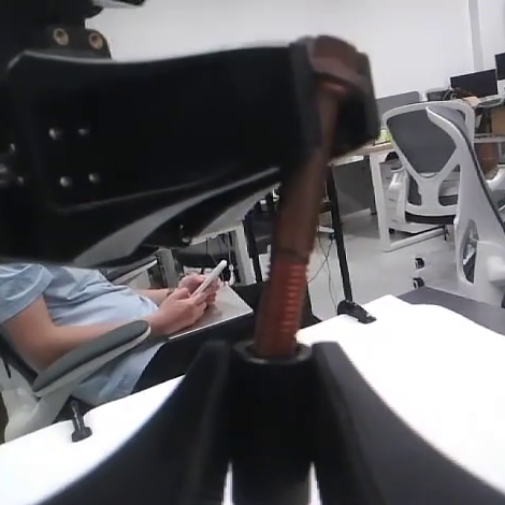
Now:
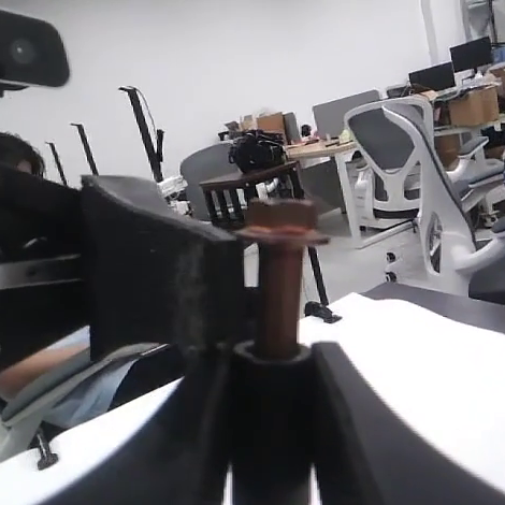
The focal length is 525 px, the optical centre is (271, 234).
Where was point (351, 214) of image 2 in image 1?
[382, 216]
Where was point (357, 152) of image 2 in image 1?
[392, 153]
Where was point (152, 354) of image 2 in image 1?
[181, 338]
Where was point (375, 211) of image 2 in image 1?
[407, 214]
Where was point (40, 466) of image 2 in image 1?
[74, 438]
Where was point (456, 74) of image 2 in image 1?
[499, 82]
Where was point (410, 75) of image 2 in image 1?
[452, 79]
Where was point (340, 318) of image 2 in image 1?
[374, 319]
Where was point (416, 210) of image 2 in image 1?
[451, 216]
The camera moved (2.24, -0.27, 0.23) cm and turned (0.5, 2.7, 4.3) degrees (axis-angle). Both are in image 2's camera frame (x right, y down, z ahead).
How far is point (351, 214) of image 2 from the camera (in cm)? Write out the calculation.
In image 1: (382, 216)
Lens distortion: small
Corrected for the turn = (382, 216) rotated by (-0.5, -2.7, -4.3) degrees = (355, 213)
Shift in x = 355 - 351 = 4 px, too small to triangulate
Depth ≈ 386.4 cm
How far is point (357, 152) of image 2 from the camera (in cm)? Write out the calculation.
In image 1: (392, 153)
Lens distortion: small
Corrected for the turn = (392, 153) rotated by (-0.5, -2.7, -4.3) degrees = (360, 151)
Shift in x = 360 - 357 = 3 px, too small to triangulate
Depth ≈ 370.7 cm
